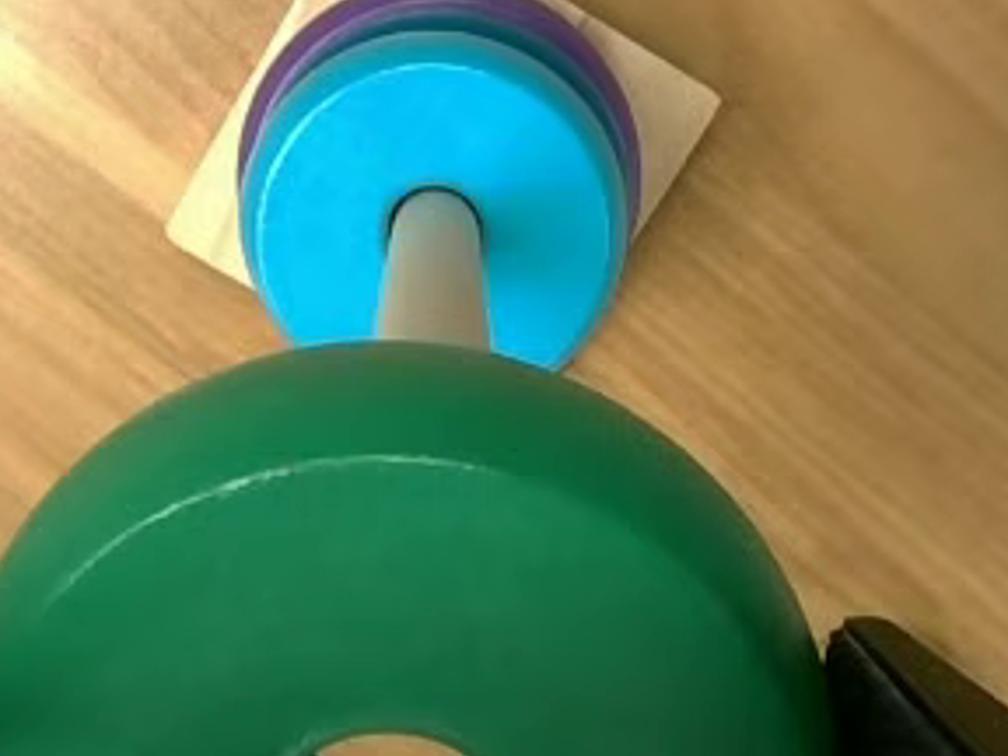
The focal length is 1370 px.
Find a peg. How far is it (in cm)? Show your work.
Position in the image: (432, 274)
Opposite edges: (388, 263), (485, 272)
Span in the image = √((485 - 388)² + (272 - 263)²) = 97 px
True span ≈ 1.3 cm
Distance = focal length × true span / span in the image = 1370 × 1.3 / 97 = 18.4 cm
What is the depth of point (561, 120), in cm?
21.3
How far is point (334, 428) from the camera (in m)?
0.079
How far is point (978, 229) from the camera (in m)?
0.296
